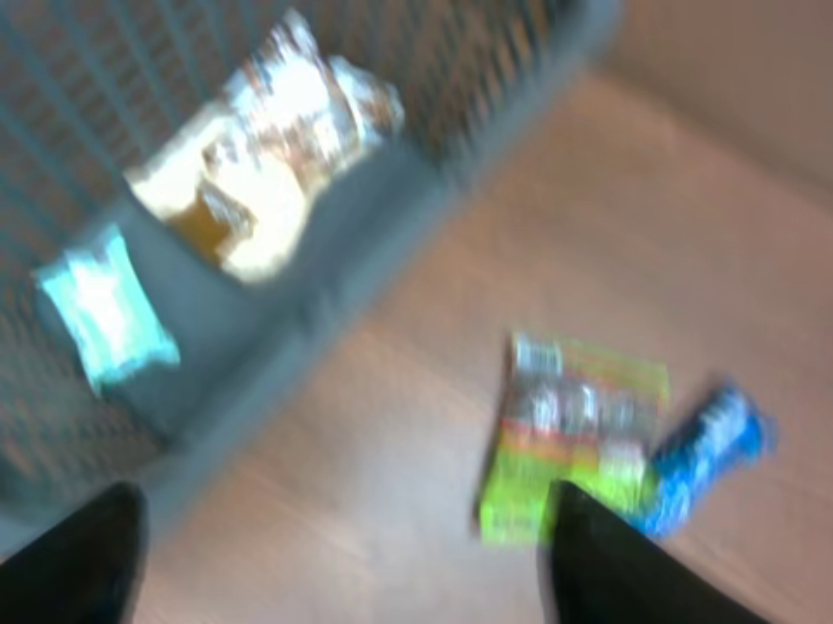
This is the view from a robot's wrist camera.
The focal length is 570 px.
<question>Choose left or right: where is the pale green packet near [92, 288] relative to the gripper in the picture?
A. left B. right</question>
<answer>A.</answer>
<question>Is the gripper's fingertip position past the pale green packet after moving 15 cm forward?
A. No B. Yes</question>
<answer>A.</answer>
